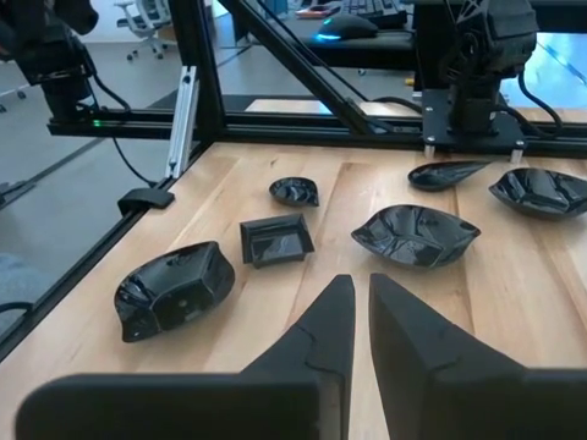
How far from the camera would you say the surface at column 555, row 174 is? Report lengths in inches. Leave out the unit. 15.1
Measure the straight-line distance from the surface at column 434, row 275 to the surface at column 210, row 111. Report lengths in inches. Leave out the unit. 15.2
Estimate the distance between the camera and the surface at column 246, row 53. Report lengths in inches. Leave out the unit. 163.0
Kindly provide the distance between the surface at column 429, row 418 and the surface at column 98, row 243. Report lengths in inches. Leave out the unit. 16.1
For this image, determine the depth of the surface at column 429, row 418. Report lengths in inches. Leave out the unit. 2.4
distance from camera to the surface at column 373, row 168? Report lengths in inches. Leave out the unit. 19.2
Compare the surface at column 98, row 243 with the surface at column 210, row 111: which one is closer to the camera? surface at column 98, row 243
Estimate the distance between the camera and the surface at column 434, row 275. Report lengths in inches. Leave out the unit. 12.9
